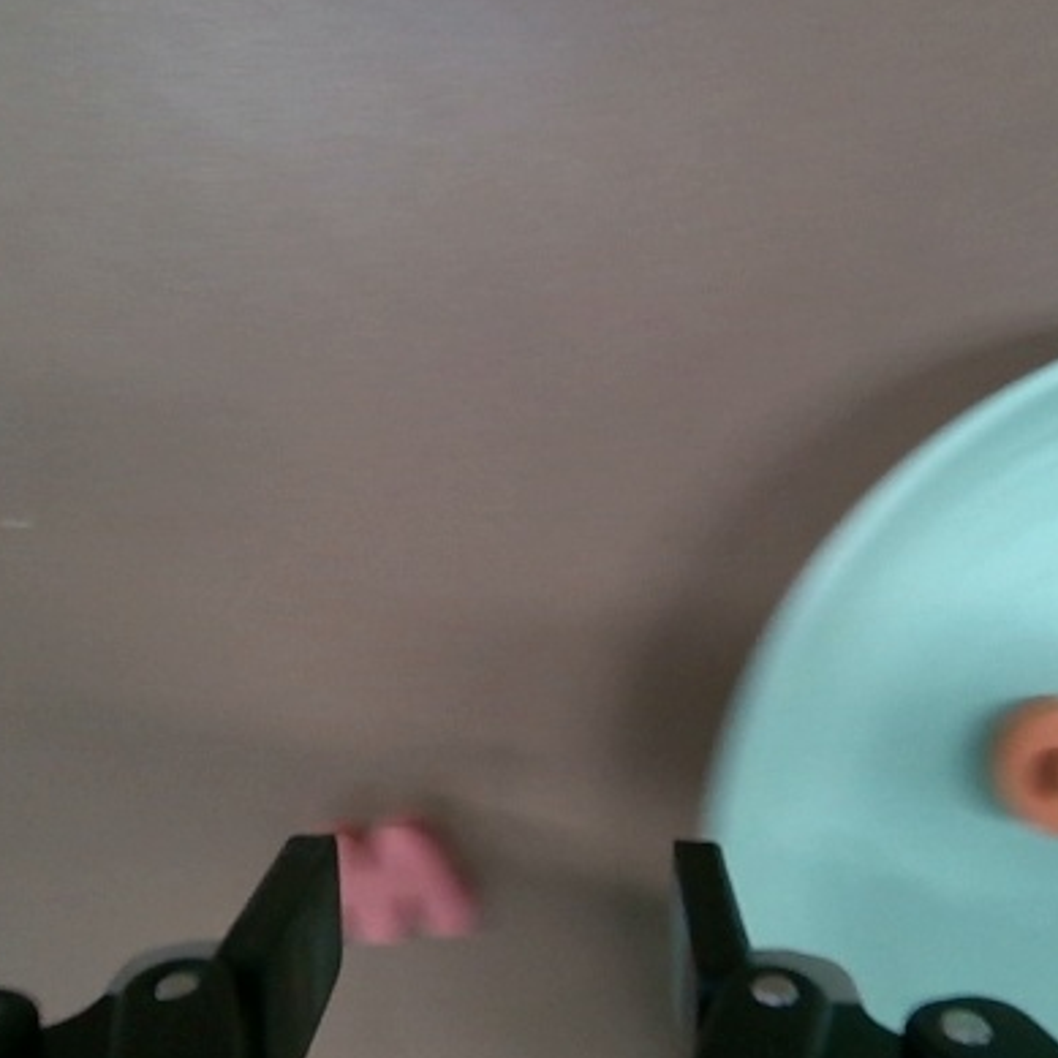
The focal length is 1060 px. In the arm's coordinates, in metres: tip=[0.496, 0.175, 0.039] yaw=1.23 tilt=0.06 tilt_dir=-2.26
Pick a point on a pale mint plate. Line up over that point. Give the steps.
Pale mint plate: at (928, 651)
Where the gripper would land: (535, 794)
Offset right in the image ≈ 0.074 m
Offset up in the image ≈ 0.031 m
Image right, in the arm's axes = (cos(yaw), sin(yaw)) = (cos(1.23), sin(1.23)) = (0.334, 0.942)
Image up, in the arm's axes = (-sin(yaw), cos(yaw)) = (-0.942, 0.334)
Move = offset right · image right + offset up · image up = 0.074 · (0.334, 0.942) + 0.031 · (-0.942, 0.334) = (-0.004, 0.080) m
Target = tip + move = (0.496, 0.175) + (-0.004, 0.080) = (0.492, 0.255) m
Length of the move = √((-0.004)² + 0.080²) = 0.080 m
Already lined up (within 0.02 m)? 0.080 ≥ 0.02, so no
